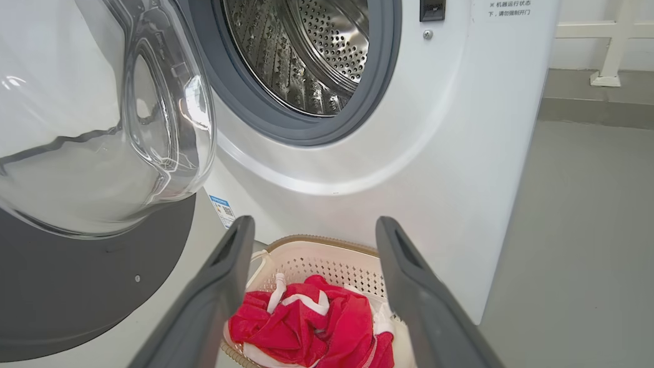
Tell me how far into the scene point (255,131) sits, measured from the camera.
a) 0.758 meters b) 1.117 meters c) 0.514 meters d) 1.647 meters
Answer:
c)
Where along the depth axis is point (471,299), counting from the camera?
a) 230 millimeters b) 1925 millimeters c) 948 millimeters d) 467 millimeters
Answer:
d)
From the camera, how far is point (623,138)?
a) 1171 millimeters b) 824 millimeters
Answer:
b)
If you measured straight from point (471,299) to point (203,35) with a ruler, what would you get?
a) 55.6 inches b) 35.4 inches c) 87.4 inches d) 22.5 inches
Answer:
d)
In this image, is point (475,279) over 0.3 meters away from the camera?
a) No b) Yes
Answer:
b)
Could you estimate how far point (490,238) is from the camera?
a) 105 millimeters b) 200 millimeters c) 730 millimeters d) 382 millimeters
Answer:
d)
